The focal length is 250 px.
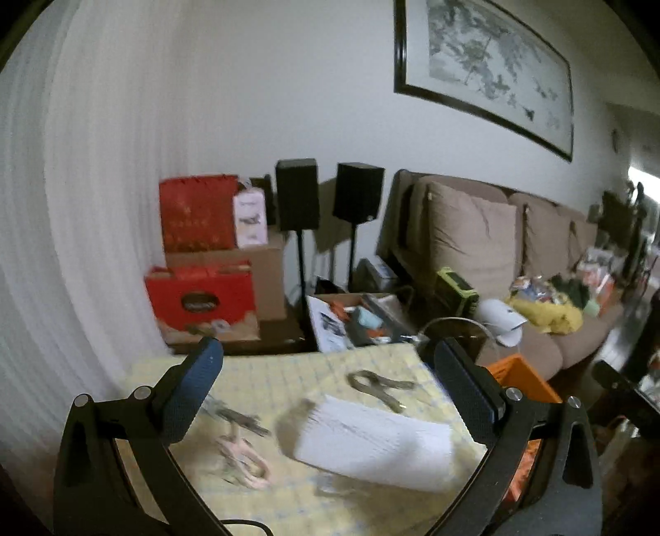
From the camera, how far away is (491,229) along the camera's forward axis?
95.3 centimetres

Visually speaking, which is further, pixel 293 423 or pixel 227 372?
pixel 227 372

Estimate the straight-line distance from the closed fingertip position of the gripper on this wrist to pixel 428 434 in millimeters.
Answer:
259

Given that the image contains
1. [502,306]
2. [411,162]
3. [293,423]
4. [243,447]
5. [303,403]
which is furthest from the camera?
[411,162]

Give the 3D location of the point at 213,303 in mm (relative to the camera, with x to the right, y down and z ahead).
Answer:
(-313, 106, 645)

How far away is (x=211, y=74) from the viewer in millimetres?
740

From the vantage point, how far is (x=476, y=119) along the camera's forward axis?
1.009m

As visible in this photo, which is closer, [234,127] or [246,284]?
[246,284]

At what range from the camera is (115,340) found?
1.150ft

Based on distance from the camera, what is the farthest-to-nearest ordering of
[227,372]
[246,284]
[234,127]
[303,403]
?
[234,127] → [246,284] → [227,372] → [303,403]

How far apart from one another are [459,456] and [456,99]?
4.556ft

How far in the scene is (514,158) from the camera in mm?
1123

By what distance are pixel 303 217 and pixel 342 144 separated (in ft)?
1.427

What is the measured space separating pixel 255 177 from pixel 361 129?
503 millimetres

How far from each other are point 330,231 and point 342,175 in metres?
0.310

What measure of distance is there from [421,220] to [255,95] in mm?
865

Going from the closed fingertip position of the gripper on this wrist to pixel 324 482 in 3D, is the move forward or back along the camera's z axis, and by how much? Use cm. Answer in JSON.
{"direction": "forward", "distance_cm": 10.9}

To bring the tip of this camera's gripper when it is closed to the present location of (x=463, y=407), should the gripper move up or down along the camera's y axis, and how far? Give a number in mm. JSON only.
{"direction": "down", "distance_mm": 17}

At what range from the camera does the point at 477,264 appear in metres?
0.913

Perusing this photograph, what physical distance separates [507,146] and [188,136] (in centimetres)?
163.3

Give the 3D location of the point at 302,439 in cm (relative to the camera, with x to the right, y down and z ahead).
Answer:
(-3.1, 21.7, 26.1)

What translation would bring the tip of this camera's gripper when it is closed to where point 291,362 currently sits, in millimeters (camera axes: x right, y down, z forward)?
(-68, 146, 315)

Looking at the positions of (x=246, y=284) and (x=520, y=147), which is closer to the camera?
(x=246, y=284)

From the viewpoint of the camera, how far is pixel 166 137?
59.4 cm

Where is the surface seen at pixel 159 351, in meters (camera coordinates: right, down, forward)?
(-0.425, 0.217, 0.510)

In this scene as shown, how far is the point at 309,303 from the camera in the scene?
31.43 inches

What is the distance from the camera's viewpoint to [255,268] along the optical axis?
72.6 cm
